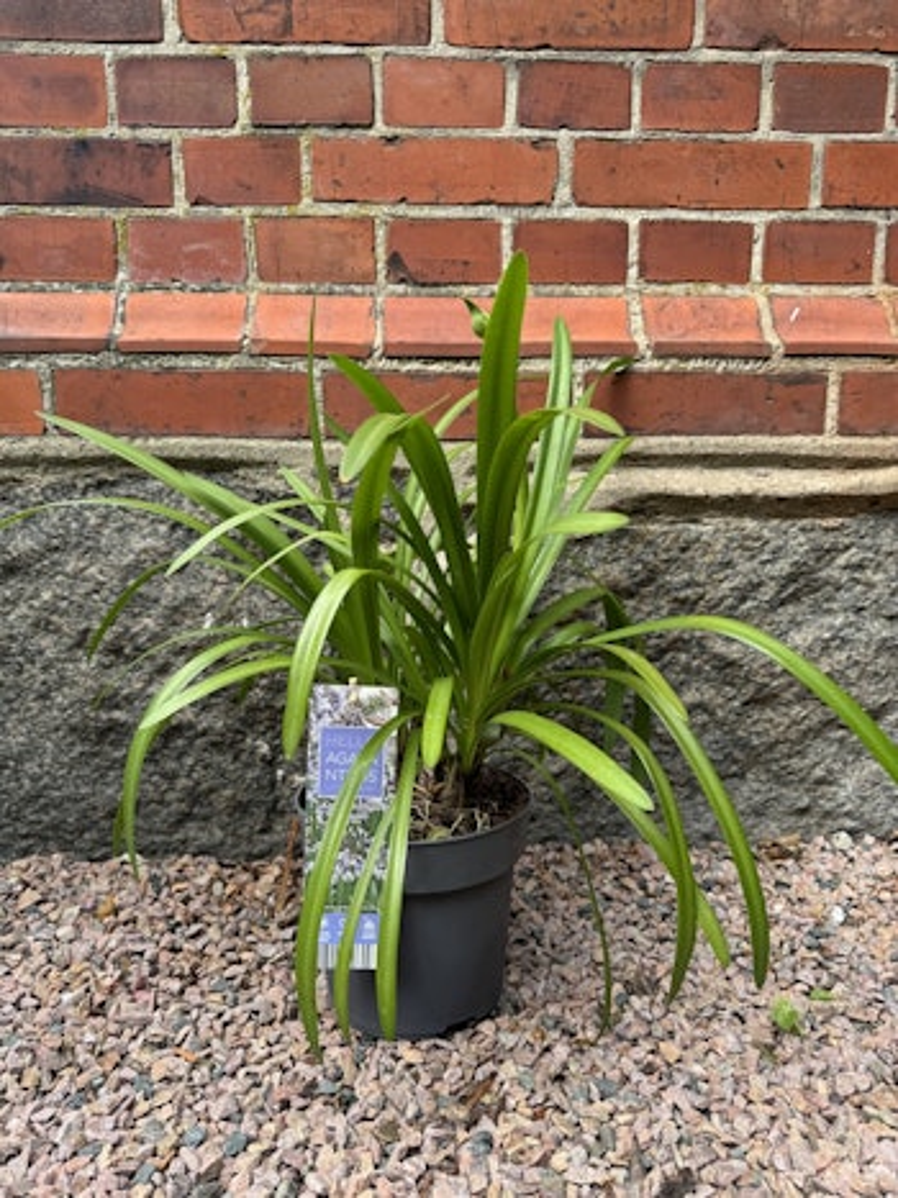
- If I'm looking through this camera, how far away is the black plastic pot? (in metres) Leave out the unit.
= 1.48
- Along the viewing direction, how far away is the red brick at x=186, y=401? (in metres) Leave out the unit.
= 1.66
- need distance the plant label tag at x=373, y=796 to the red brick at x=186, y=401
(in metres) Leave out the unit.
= 0.45
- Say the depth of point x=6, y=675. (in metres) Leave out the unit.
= 1.71
